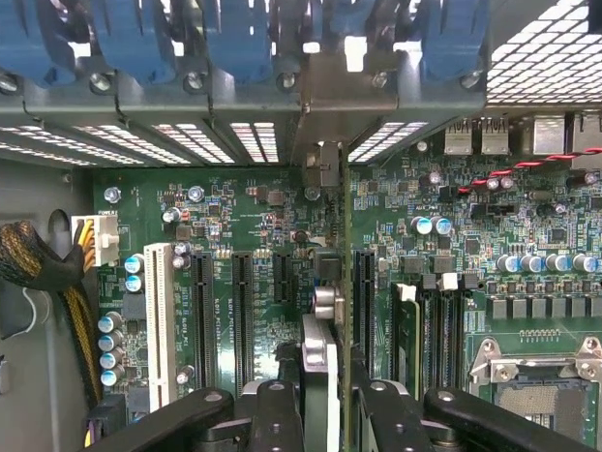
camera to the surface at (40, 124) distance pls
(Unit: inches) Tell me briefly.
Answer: The surface at (40, 124) is at a depth of 3.7 in.
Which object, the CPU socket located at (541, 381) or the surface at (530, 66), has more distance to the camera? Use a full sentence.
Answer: Between the CPU socket located at (541, 381) and the surface at (530, 66), the one lying at greater depth is the CPU socket located at (541, 381).
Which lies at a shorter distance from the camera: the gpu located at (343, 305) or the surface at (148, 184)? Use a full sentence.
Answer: Comparing the gpu located at (343, 305) with the surface at (148, 184), the nearer to the camera is the gpu located at (343, 305).
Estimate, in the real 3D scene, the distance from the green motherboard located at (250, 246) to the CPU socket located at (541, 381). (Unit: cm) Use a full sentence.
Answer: The green motherboard located at (250, 246) and the CPU socket located at (541, 381) are 17.0 cm apart.
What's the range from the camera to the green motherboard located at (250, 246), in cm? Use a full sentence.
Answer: The distance between the lens and the green motherboard located at (250, 246) is 19.4 cm.
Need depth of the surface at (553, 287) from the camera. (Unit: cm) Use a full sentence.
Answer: Along the camera's viewing axis, the surface at (553, 287) is 19.8 cm out.
